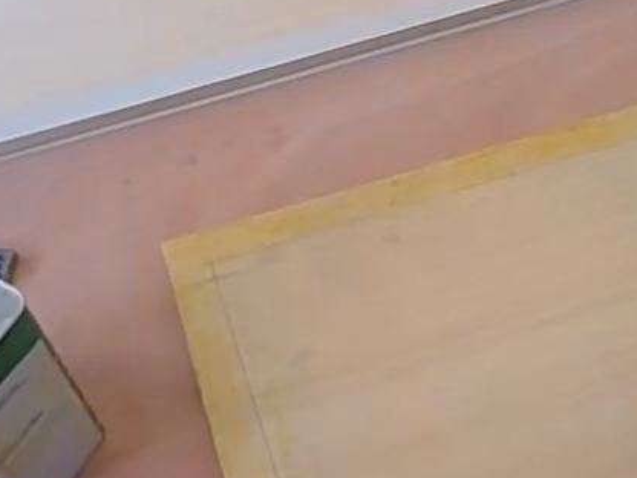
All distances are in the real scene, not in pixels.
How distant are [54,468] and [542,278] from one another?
484mm

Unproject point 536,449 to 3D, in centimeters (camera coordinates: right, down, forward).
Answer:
(19.6, 18.8, 77.1)

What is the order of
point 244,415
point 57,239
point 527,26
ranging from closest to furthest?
1. point 244,415
2. point 57,239
3. point 527,26

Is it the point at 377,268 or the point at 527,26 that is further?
the point at 527,26

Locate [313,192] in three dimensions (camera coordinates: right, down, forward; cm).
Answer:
(-0.4, -5.0, 95.8)

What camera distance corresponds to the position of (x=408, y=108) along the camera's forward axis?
97.9cm

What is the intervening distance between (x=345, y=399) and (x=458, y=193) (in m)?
0.256

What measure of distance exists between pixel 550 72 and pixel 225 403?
0.564 metres

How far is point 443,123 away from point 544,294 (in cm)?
23.4

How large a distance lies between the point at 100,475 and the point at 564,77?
68.9 cm

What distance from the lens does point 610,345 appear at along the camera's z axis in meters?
0.828

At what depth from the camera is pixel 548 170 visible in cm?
92.1

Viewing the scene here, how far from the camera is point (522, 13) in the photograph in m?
1.088

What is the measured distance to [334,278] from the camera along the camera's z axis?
34.06 inches

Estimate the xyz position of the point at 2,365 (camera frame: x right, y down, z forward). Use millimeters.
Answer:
(-226, 91, 634)

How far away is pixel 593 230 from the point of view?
2.894 ft

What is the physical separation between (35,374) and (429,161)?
1.561 feet

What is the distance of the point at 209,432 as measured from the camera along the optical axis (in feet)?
2.610

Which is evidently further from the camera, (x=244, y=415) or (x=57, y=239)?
(x=57, y=239)

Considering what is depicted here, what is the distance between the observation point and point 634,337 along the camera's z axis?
0.832 meters

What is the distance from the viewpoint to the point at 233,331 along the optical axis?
83.6 centimetres

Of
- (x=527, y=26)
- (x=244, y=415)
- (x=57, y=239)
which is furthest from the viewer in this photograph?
(x=527, y=26)

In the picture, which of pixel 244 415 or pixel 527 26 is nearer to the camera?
pixel 244 415
